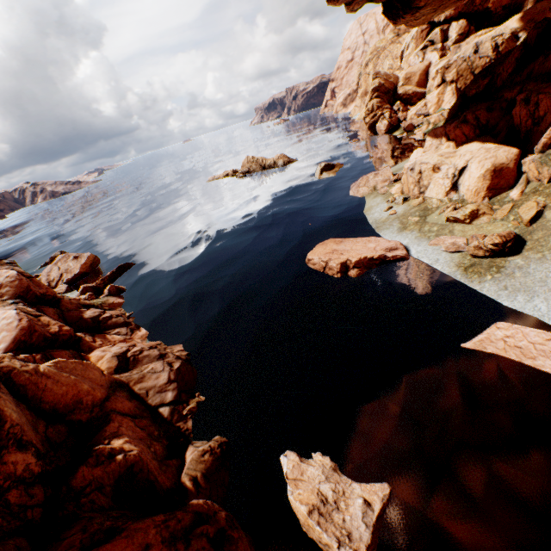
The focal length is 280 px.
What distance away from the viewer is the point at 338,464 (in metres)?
7.25

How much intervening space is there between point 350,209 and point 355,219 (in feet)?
6.80

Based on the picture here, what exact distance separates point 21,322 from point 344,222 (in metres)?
18.0

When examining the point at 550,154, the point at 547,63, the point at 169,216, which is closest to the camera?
the point at 550,154

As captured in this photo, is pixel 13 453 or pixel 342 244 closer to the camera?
pixel 13 453

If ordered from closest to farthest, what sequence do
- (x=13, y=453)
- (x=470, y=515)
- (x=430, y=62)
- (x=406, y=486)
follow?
(x=13, y=453), (x=470, y=515), (x=406, y=486), (x=430, y=62)

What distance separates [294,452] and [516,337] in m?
7.50

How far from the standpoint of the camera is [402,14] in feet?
58.7

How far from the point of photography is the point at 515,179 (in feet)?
41.9

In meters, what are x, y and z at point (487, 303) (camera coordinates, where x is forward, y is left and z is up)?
(10.29, -7.93, -1.04)

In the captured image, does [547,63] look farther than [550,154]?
Yes

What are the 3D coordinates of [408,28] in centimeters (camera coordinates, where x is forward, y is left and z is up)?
(1902, -918, 1702)

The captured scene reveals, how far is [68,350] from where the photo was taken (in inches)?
410

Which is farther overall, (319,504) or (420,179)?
(420,179)

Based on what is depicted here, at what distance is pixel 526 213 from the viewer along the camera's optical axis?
11398mm

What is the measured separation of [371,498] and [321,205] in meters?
21.0

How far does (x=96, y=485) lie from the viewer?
554 centimetres

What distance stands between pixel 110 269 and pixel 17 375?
67.5 ft

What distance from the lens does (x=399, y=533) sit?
5875 millimetres

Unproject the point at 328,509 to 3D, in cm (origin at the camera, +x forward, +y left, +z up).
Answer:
(618, -119, -524)

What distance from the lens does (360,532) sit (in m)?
5.79

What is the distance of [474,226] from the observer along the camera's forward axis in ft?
42.5

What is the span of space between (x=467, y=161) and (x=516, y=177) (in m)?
2.28
